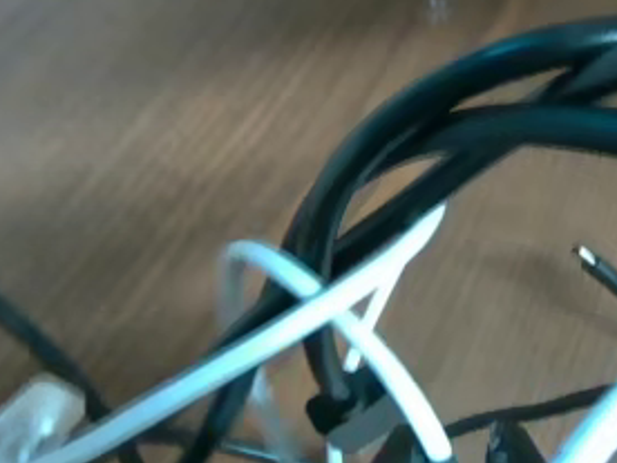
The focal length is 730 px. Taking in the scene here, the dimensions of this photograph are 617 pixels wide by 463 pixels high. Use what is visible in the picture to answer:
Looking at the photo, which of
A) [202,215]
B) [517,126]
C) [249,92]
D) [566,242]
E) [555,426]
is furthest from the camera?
[249,92]

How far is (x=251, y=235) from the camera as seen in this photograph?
0.972 feet

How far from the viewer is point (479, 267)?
11.03 inches

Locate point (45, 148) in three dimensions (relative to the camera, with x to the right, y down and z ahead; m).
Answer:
(-0.104, -0.034, 0.324)

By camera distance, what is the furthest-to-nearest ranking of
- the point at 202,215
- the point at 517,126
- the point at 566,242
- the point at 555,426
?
the point at 202,215
the point at 566,242
the point at 555,426
the point at 517,126

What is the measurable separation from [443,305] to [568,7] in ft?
0.558

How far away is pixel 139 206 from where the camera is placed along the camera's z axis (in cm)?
30.7

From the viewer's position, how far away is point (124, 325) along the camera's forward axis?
28.4 cm

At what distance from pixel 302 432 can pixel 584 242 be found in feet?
0.431

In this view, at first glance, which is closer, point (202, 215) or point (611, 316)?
point (611, 316)

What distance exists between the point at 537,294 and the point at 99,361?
162 mm

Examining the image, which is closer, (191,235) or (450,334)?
(450,334)

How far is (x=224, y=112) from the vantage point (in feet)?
1.069

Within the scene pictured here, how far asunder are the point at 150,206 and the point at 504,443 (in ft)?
0.793

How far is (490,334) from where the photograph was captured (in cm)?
26.7

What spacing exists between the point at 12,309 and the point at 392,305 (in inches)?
5.43

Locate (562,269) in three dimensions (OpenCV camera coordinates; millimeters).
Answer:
(100, 15, 276)

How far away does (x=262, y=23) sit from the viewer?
1.140ft

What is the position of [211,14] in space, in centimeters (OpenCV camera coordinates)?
(-4.3, -10.1, 35.3)

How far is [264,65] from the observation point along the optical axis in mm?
336

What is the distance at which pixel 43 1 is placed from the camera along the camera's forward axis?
36.3cm

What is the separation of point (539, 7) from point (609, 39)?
0.287m
